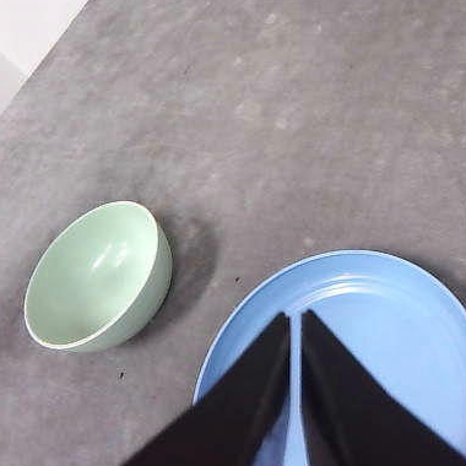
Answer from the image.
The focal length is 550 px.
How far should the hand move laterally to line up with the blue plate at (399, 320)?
Estimate: 0.071m to the right.
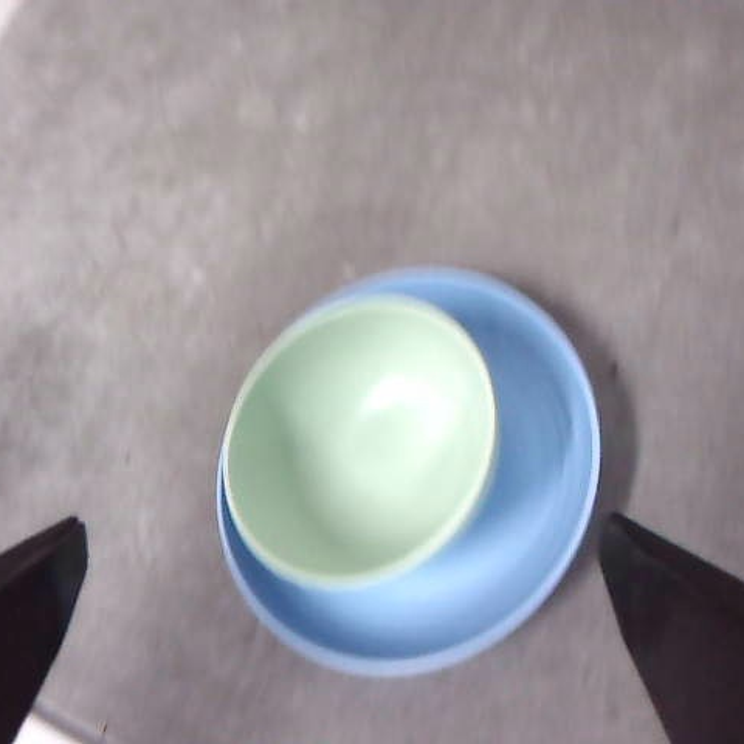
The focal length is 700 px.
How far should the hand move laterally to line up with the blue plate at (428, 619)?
Estimate: 0.038m to the right.
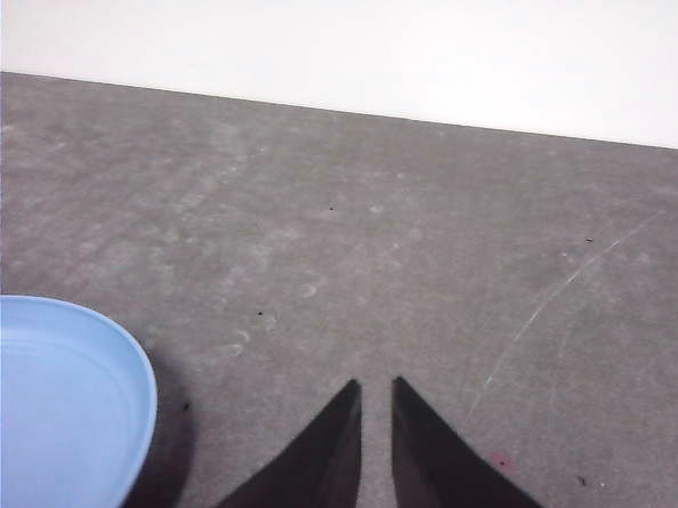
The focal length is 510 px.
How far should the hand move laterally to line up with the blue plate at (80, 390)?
Estimate: 0.145m to the left.
